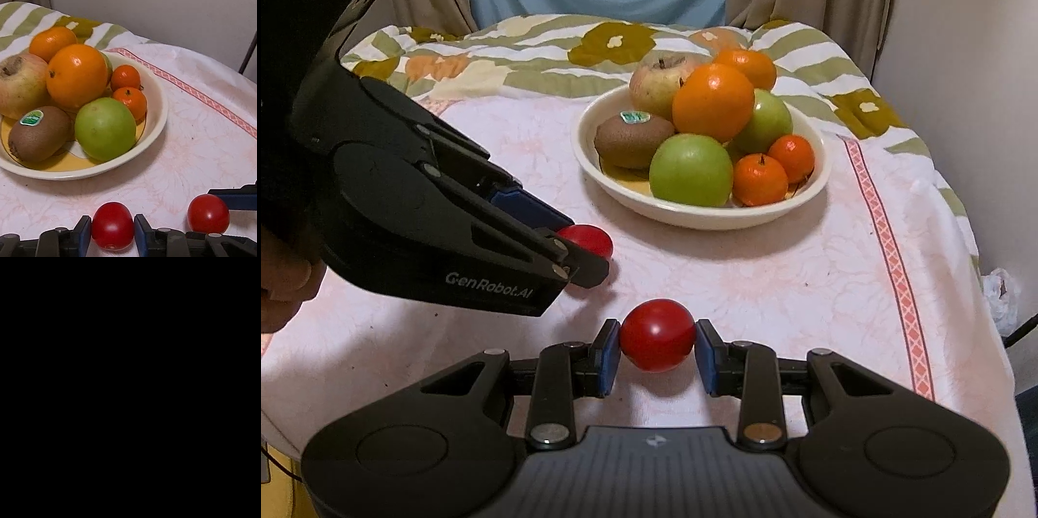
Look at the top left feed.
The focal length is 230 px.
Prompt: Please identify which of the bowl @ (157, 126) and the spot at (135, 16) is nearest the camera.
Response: That's the bowl @ (157, 126).

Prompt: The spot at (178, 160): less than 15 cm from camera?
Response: No.

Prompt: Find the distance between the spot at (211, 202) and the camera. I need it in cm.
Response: Its depth is about 14.8 cm.

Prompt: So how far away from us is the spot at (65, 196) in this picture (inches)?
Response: Estimated at 7.2 in.

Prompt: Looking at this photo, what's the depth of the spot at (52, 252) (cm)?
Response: 7.7 cm.

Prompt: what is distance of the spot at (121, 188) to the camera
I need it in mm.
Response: Close to 195 mm.

